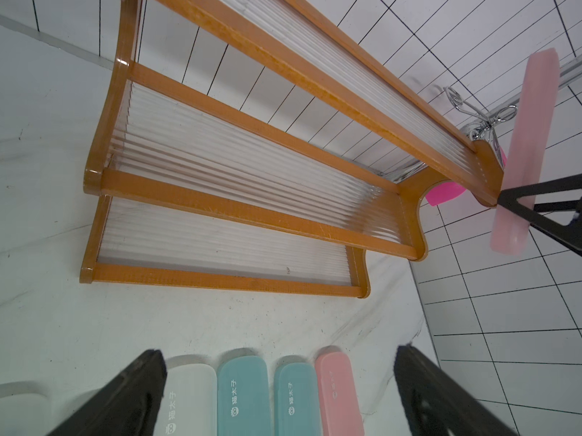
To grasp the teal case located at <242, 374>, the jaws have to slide left.
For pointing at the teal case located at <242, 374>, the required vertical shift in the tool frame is down.
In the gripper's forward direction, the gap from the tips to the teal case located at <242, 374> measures 15cm.
